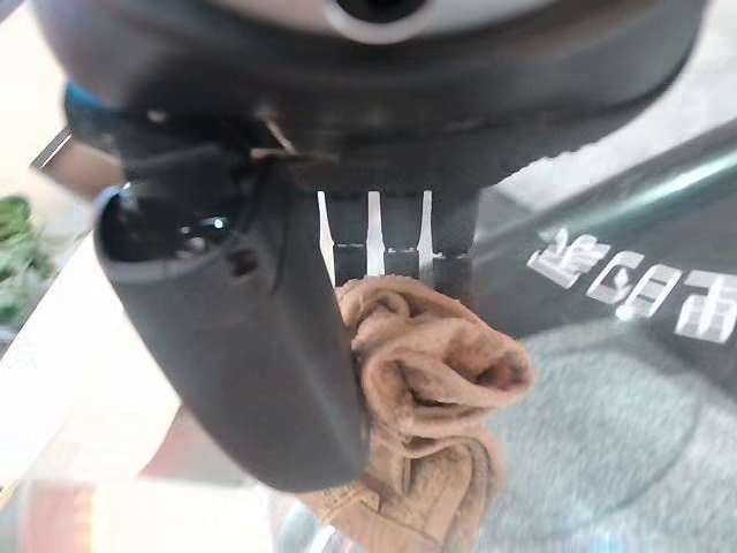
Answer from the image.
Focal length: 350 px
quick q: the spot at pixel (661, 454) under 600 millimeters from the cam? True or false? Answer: true
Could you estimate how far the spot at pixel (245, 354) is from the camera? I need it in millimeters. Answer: 64 millimeters
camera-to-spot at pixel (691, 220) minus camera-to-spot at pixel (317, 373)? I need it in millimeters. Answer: 103 millimeters
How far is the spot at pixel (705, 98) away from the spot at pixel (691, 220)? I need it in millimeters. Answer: 573 millimeters
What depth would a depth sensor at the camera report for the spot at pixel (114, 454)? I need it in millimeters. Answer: 254 millimeters
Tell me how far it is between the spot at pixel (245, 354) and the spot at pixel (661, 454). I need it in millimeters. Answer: 479 millimeters
